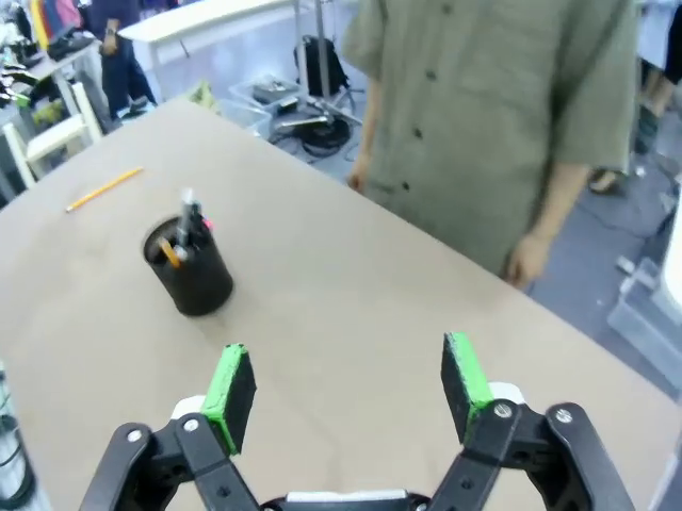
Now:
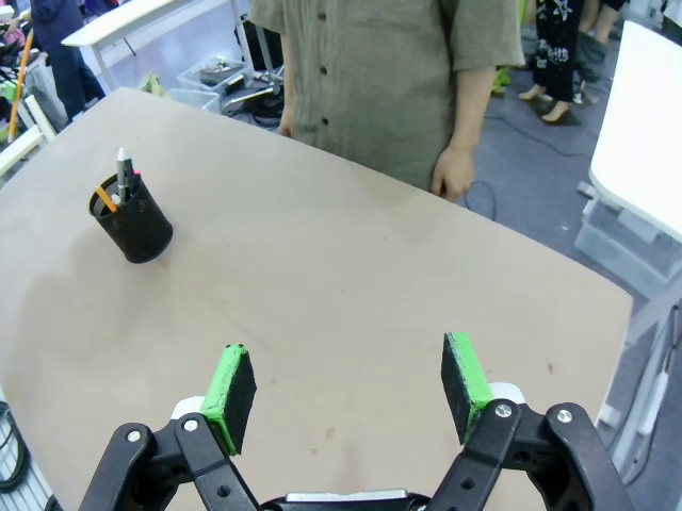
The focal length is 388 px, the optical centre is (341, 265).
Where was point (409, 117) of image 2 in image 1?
[498, 198]
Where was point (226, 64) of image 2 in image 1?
[281, 84]
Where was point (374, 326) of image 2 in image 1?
[456, 440]
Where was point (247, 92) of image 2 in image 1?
[299, 116]
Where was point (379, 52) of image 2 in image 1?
[483, 127]
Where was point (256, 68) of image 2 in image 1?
[310, 93]
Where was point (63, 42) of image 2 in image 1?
[119, 32]
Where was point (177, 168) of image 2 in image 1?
[243, 213]
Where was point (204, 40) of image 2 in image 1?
[259, 54]
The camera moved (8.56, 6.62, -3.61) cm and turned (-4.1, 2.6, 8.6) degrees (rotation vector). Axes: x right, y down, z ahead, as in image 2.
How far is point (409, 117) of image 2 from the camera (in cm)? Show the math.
Match in image 1: (498, 198)
Lens distortion: too large to triangulate
Estimated depth ≈ 60.4 cm
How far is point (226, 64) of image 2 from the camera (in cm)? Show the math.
Match in image 1: (281, 84)
Lens distortion: too large to triangulate
Estimated depth ≈ 239.9 cm
